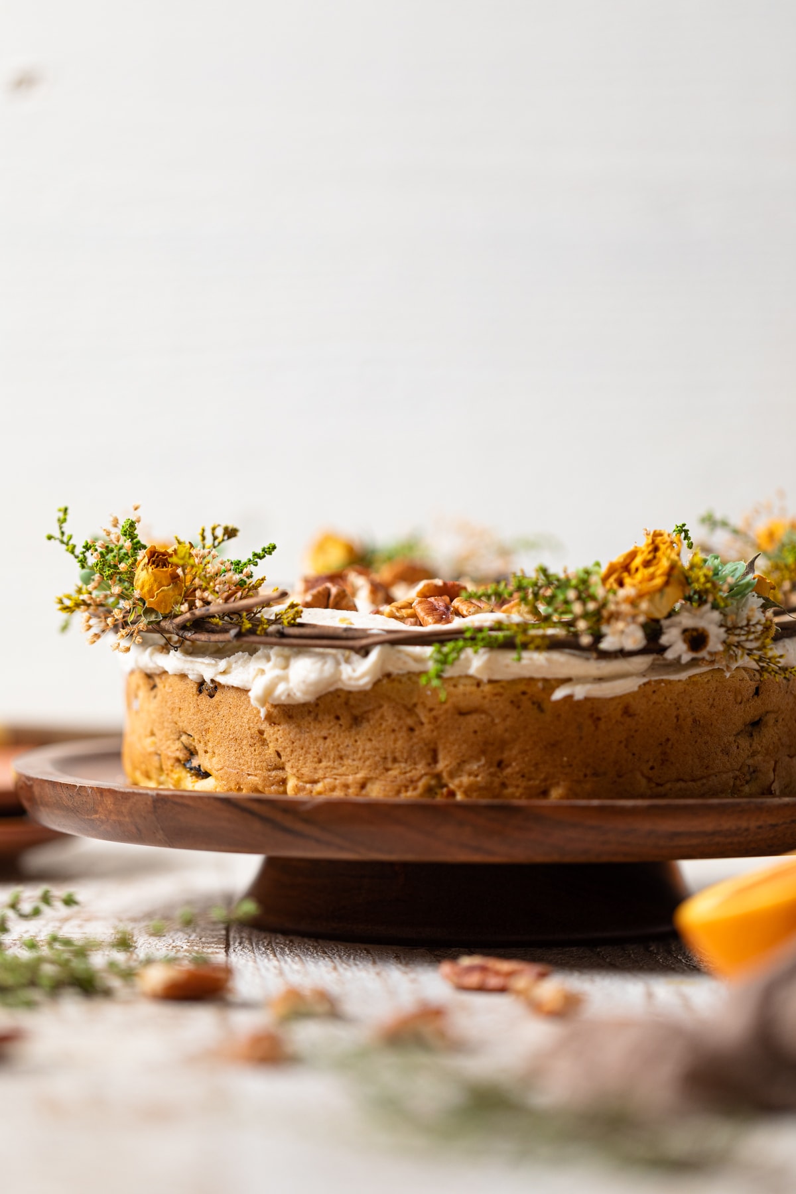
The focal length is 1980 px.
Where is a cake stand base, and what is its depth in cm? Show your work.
Location: (465, 901)
Edge pixels: (247, 895), (676, 901)
Apparent span = √((676 - 247)² + (901 - 895)²) = 429 px
Real span ≈ 14.7 cm
Depth = focal length · real span / apparent span = 1980 · 14.7 / 429 = 67.8 cm
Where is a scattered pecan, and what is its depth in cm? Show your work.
Location: (489, 972)
Edge pixels: (439, 972), (549, 972)
Apparent span = 549 - 439 = 110 px
Real span ≈ 3.3 cm
Depth = focal length · real span / apparent span = 1980 · 3.3 / 110 = 59.4 cm
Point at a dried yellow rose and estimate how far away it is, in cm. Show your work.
Location: (649, 574)
Edge pixels: (636, 605), (667, 531)
Apparent span = √((667 - 636)² + (605 - 531)²) = 80 px
Real span ≈ 2.5 cm
Depth = focal length · real span / apparent span = 1980 · 2.5 / 80 = 61.9 cm
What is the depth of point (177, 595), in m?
0.66
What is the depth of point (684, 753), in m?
0.65
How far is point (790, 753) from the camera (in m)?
0.68
